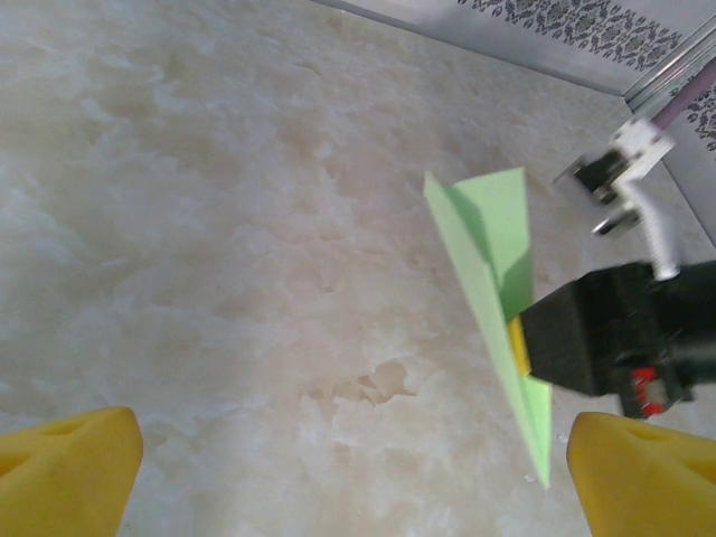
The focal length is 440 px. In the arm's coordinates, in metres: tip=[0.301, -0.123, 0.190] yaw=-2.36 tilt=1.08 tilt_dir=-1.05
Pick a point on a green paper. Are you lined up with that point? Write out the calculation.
Green paper: at (481, 212)
Going straight down, the gripper lands at: (207, 501)
Gap right in the image ≈ 0.120 m
Gap up in the image ≈ 0.157 m
Image right, in the arm's axes = (cos(yaw), sin(yaw)) = (cos(-2.36), sin(-2.36)) = (-0.710, -0.704)
Image up, in the arm's axes = (-sin(yaw), cos(yaw)) = (0.704, -0.710)
Move = gap right × image right + gap up × image up = 0.120 × (-0.710, -0.704) + 0.157 × (0.704, -0.710) = (0.025, -0.196) m
Goal = tip + move = (0.301, -0.123) + (0.025, -0.196) = (0.326, -0.319) m
Length of the move = √(0.025² + (-0.196)²) = 0.198 m
Lined up (within 0.02 m)? 0.198 ≥ 0.02, so no
